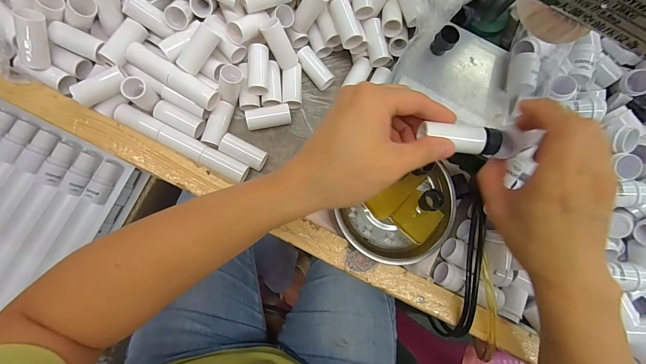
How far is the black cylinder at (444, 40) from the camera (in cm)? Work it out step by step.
Opposite edges: (456, 28), (432, 53)
Real size ≈ 3.5 cm
Size in pixels = √((456 - 432)² + (53 - 28)²) = 35 px
Focal length ≈ 310 px
Distance = focal length · real size / size in pixels = 310 · 3.5 / 35 = 31.0 cm
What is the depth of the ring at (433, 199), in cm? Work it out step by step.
Opposite edges: (418, 200), (444, 200)
Real size ≈ 2.8 cm
Size in pixels = 444 - 418 = 26 px
Distance = focal length · real size / size in pixels = 310 · 2.8 / 26 = 33.4 cm
